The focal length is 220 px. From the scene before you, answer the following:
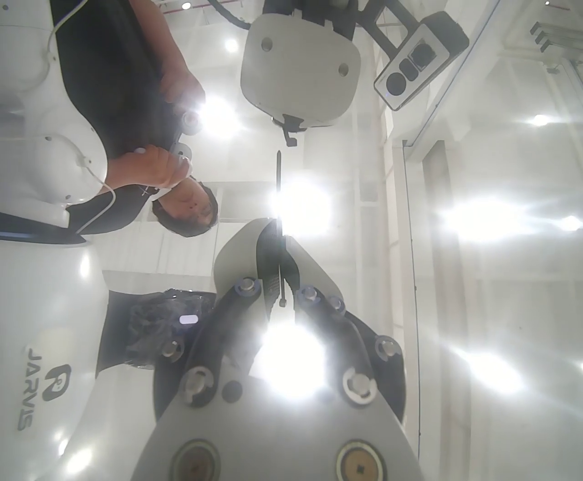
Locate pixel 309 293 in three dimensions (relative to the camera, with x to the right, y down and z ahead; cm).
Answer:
(1.1, 2.1, 8.9)

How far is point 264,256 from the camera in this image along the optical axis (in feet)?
0.36

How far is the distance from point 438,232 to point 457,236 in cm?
47.6

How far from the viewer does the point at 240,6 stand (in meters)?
4.86

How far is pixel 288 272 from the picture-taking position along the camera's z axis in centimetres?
11.0

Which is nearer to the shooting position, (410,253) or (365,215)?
(410,253)

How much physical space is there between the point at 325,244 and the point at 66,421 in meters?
4.90

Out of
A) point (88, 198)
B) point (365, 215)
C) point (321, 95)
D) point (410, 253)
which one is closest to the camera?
point (321, 95)

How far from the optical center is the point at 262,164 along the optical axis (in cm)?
533.4

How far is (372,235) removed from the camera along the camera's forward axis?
494.0 cm

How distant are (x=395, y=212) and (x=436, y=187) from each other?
1092 mm

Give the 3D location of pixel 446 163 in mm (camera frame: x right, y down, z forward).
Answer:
(3514, -1650, 4537)

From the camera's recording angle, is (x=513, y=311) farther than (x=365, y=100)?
No

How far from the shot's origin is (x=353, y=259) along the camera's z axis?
483.2cm

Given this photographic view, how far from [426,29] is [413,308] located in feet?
16.48

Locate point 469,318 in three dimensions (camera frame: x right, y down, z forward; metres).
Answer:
(3.217, 1.342, 3.598)

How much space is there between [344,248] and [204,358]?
5.05 metres

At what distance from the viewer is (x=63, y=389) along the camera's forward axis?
0.654 ft

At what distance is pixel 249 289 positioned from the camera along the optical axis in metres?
0.09

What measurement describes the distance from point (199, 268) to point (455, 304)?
532.4 cm

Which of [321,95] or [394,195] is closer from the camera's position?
[321,95]

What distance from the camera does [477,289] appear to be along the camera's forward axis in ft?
11.66

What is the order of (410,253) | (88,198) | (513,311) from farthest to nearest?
(410,253), (513,311), (88,198)
